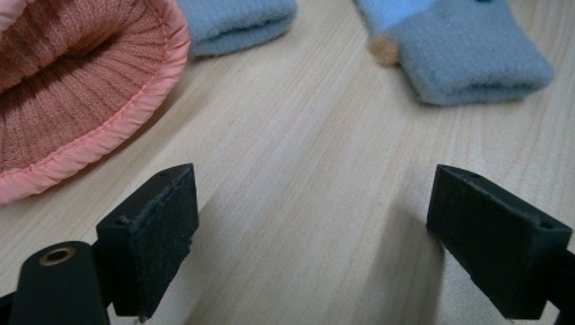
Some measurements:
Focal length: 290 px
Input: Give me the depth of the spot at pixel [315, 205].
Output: Close to 4.2 inches.
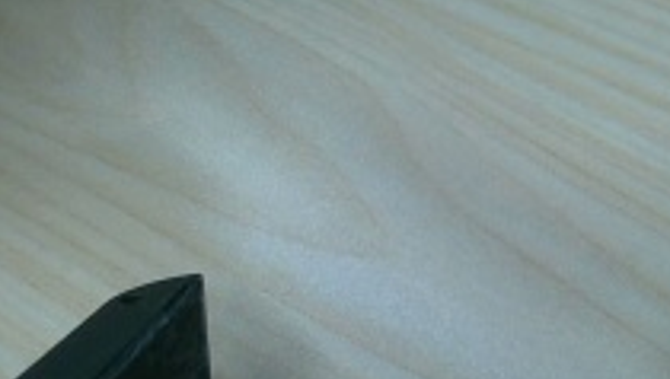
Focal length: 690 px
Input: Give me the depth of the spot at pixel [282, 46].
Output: Close to 5.7 inches.
